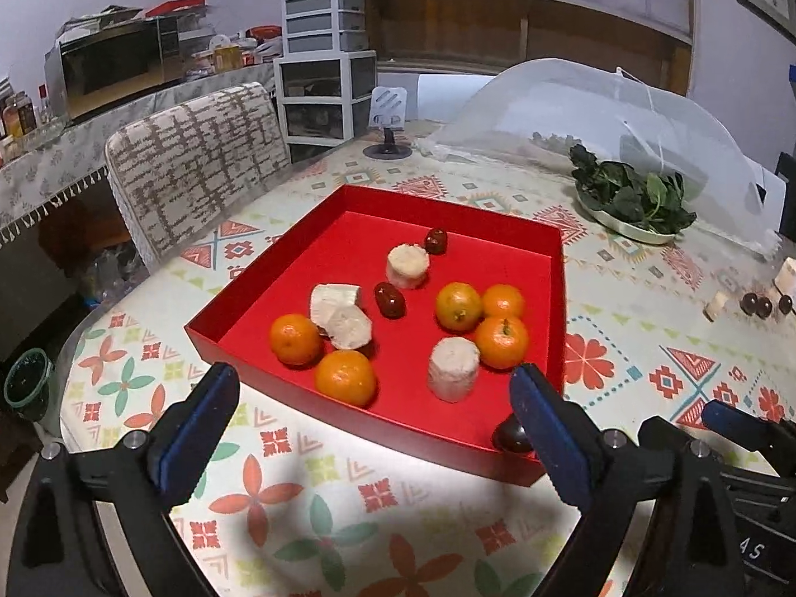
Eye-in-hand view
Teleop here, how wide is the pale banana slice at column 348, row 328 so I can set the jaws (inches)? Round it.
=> 1 inch.
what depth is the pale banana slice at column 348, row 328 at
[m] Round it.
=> 0.20 meters.
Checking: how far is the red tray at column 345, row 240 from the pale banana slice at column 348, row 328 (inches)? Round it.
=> 6 inches.
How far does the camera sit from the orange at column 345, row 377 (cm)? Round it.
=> 18 centimeters.
